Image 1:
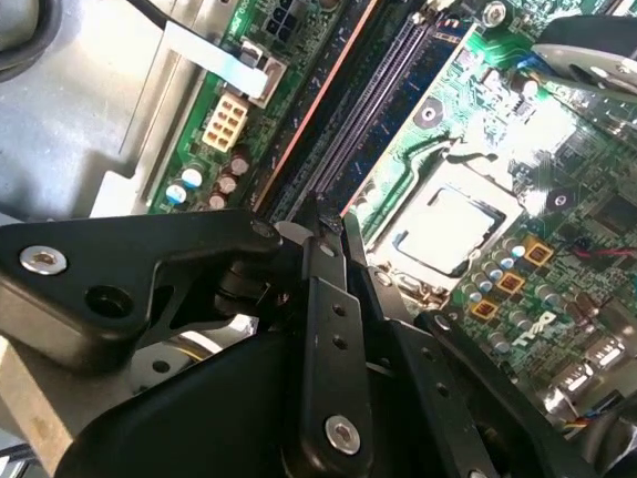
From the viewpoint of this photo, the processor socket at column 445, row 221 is 19.2 centimetres away.
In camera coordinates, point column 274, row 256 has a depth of 11.0 centimetres.
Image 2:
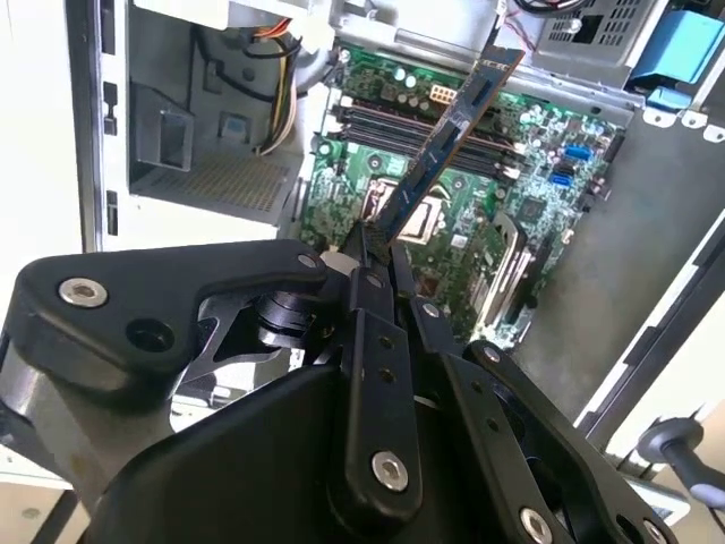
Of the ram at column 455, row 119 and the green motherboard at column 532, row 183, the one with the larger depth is the green motherboard.
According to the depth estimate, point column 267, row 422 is 7.0 centimetres from the camera.
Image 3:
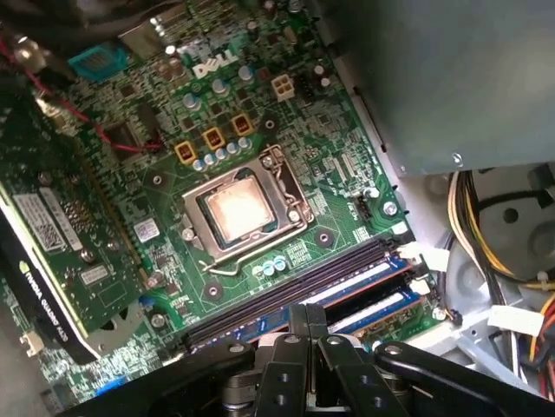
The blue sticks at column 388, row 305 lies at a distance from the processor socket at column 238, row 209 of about 9.9 centimetres.
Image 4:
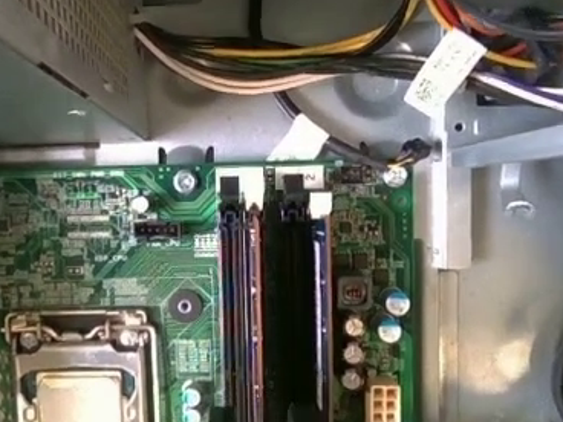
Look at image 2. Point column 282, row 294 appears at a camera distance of 10.5 centimetres.
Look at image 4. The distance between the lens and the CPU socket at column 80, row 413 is 20.2 centimetres.
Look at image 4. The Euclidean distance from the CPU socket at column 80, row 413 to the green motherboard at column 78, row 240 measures 6.1 centimetres.
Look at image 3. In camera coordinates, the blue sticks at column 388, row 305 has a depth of 18.5 centimetres.
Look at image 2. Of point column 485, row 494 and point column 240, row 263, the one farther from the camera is point column 240, row 263.
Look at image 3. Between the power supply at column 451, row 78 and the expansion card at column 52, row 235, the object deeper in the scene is the expansion card.
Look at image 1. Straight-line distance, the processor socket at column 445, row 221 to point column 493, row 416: 11.0 centimetres.
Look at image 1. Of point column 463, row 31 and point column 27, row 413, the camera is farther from point column 463, row 31.
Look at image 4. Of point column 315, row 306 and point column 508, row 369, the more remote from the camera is point column 508, row 369.
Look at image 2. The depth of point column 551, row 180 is 38.2 centimetres.
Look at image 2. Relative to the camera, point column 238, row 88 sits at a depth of 35.7 centimetres.
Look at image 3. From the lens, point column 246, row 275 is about 20.9 centimetres away.
